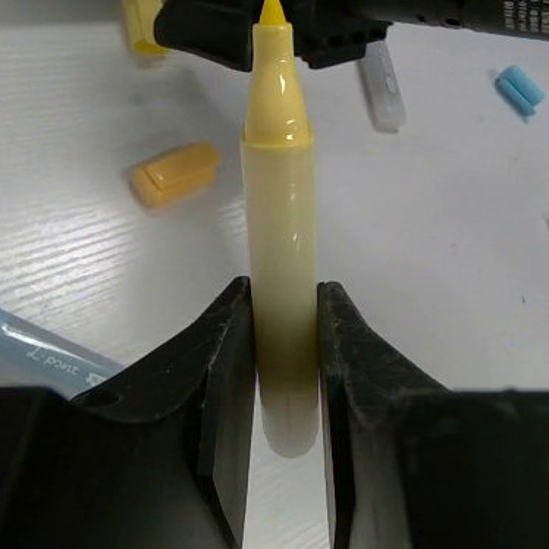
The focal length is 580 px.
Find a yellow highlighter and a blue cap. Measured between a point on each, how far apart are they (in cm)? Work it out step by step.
Yellow highlighter: at (279, 165), depth ≈ 10.4 cm
Blue cap: at (514, 81), depth ≈ 48.6 cm
Difference across the image ≈ 21.1 cm
Depth difference = 48.6 − 10.4 = 38.2 cm
Distance = √(difference across the image² + depth difference²) = √(21.1² + 38.2²) = 43.6 cm
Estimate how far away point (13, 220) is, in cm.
26.1
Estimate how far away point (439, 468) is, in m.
0.03
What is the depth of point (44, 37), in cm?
30.6
